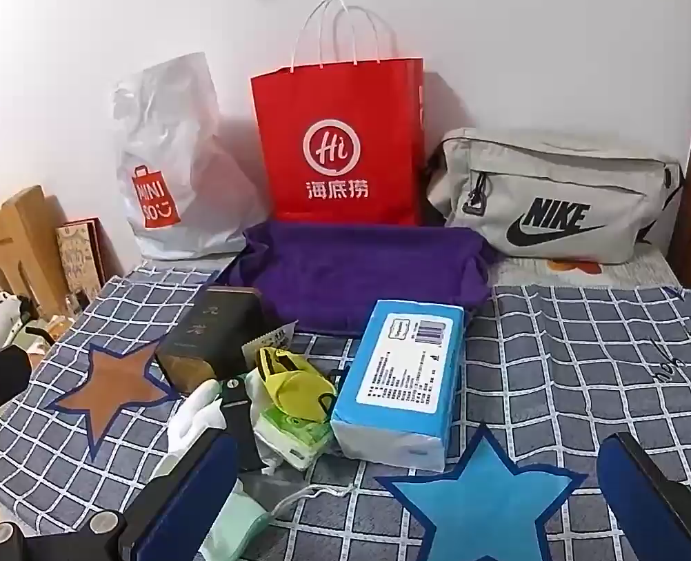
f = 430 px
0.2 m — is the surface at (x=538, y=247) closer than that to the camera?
No
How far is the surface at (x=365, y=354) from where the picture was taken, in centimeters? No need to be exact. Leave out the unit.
37
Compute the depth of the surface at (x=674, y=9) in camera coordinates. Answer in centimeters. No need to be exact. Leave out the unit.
42
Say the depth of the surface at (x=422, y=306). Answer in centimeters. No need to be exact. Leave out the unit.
41
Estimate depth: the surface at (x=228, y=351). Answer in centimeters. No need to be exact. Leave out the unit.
41
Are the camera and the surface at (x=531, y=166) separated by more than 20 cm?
Yes
